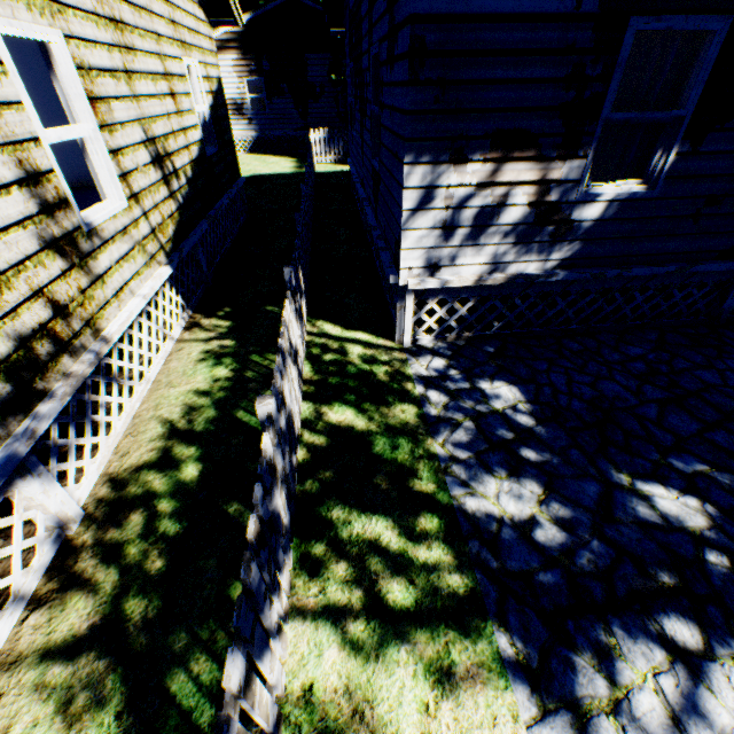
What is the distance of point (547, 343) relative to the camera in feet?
17.9

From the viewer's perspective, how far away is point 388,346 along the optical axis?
18.0 feet

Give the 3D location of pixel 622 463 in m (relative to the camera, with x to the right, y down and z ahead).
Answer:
(2.59, 0.98, 3.73)

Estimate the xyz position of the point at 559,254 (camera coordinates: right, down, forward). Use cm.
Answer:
(251, -148, 480)

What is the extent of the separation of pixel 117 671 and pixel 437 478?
2808 millimetres

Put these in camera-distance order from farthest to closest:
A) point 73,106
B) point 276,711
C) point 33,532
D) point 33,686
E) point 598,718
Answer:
point 73,106, point 33,532, point 33,686, point 598,718, point 276,711

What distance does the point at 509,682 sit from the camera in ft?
7.83

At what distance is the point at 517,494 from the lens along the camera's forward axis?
347 centimetres

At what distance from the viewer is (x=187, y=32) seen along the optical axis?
277 inches

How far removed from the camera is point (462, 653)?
252 cm

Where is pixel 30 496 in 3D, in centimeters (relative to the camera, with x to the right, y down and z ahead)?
(-265, 101, 289)

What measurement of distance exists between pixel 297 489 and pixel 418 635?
1.59m

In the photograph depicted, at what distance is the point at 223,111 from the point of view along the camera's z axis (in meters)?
9.15

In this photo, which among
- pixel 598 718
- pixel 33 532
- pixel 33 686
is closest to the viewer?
pixel 598 718

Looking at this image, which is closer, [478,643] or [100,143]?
[478,643]

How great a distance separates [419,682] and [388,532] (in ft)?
3.37

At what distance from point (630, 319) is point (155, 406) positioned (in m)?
6.88

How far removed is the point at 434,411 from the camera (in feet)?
14.4

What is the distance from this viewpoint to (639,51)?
3840 mm

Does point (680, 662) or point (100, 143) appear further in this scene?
point (100, 143)

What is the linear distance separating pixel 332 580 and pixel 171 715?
122 centimetres

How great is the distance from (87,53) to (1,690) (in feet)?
18.8
